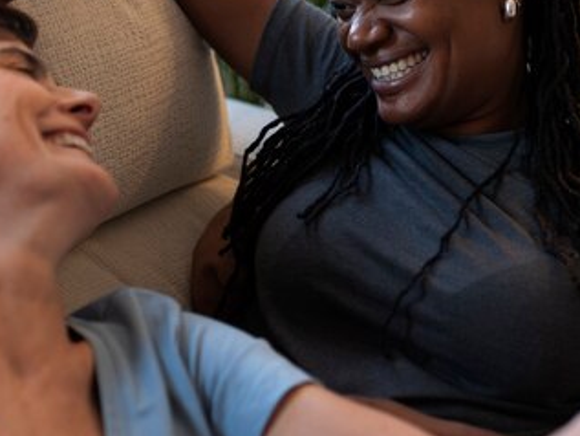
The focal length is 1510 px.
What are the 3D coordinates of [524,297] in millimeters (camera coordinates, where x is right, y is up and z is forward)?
(217, -74, 1404)

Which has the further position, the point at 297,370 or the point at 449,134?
the point at 449,134

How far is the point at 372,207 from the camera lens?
1507mm

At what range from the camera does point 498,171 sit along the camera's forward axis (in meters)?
1.50

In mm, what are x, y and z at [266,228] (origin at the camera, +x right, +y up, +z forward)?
(-24, -10, 1550)

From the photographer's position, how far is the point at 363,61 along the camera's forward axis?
60.3 inches

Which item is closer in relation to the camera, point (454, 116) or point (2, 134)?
point (2, 134)

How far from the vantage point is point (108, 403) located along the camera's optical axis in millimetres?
1176

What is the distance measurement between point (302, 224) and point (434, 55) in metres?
0.21

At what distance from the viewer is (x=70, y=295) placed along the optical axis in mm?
1495

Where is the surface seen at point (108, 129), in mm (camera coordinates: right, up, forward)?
(-182, 89, 1508)

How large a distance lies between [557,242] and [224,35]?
0.45 m

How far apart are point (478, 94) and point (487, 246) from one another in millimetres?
176

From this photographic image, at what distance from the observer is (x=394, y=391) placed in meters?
1.44

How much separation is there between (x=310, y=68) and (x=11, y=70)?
1.73 feet

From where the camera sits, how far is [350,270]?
1485mm

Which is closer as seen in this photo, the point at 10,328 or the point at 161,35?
the point at 10,328

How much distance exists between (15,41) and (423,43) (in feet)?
1.42

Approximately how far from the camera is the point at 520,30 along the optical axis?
1.58m

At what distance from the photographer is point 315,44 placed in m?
1.66

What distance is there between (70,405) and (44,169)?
0.18 meters
